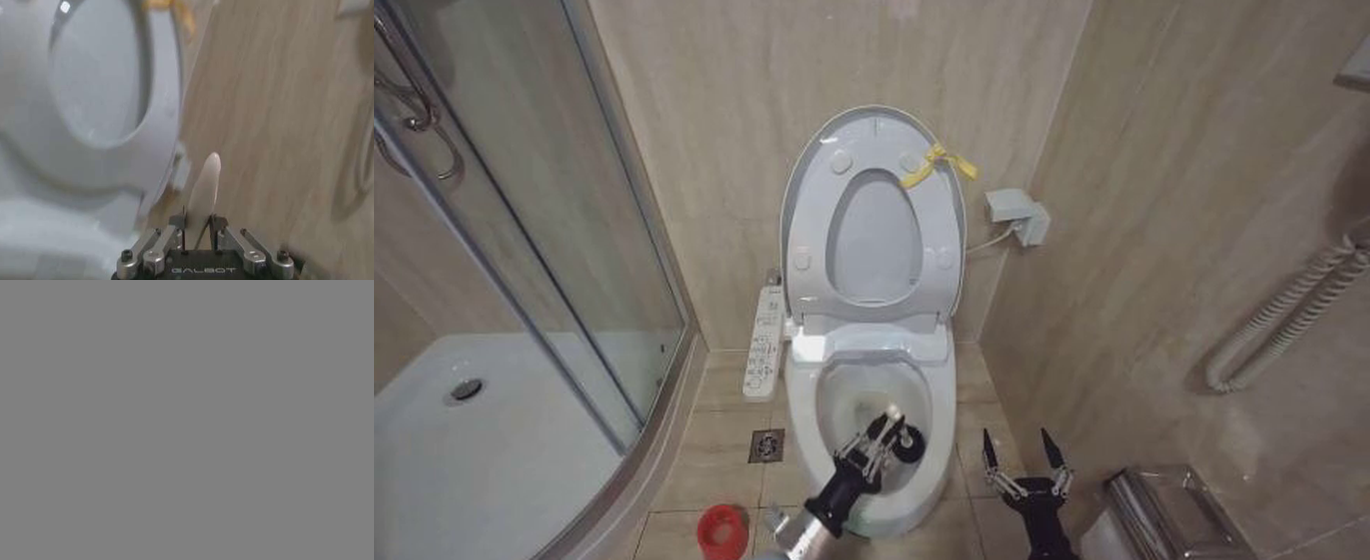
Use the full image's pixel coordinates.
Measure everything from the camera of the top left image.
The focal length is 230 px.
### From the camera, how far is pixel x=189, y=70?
Around 41.4 inches.

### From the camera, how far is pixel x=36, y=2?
Around 13.8 inches.

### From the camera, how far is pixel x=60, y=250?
Around 14.9 inches.

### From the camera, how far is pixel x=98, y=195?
Around 17.8 inches.

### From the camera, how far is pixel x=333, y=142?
Around 23.4 inches.

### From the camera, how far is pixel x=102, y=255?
Around 17.1 inches.

